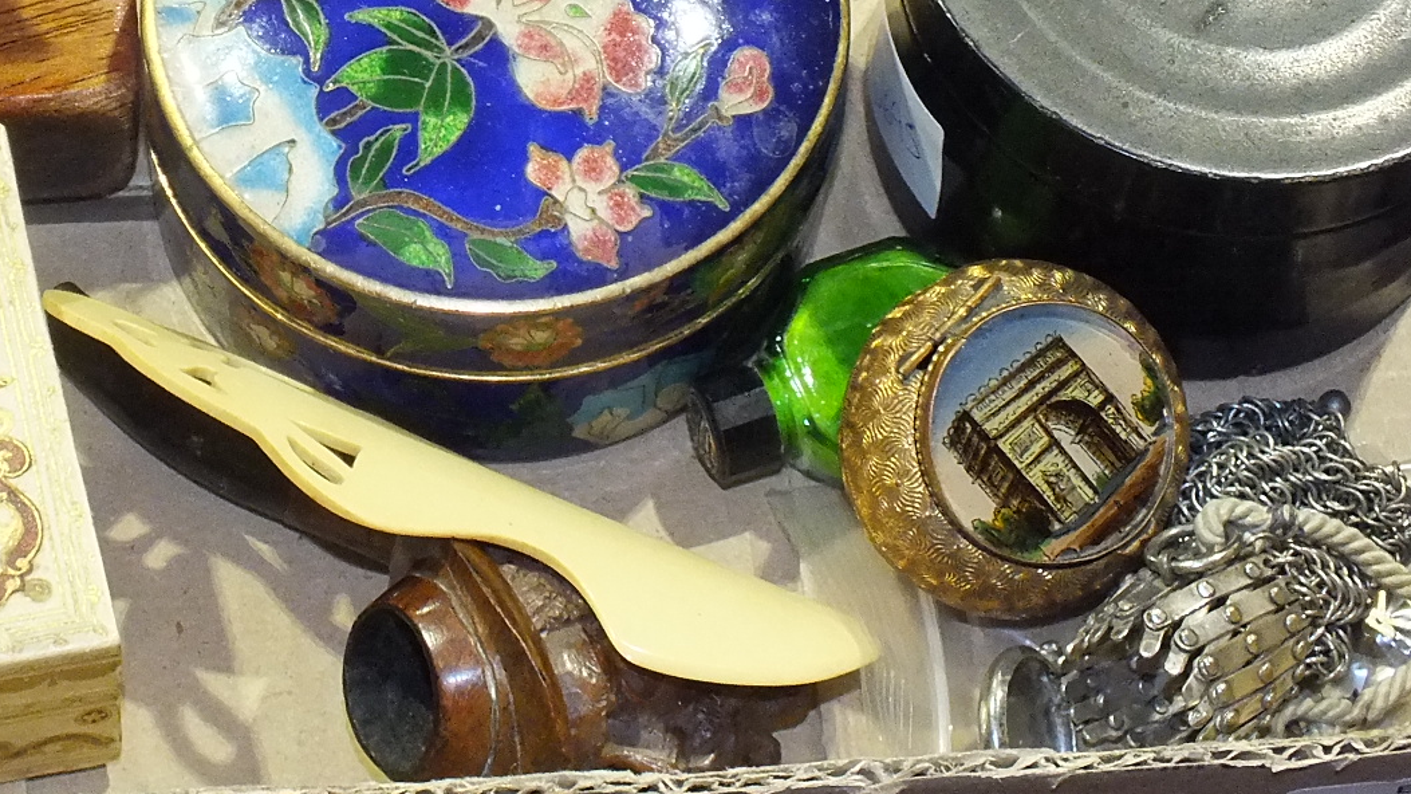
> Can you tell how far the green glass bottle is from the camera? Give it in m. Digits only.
0.655
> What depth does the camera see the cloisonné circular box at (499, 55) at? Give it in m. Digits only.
0.637
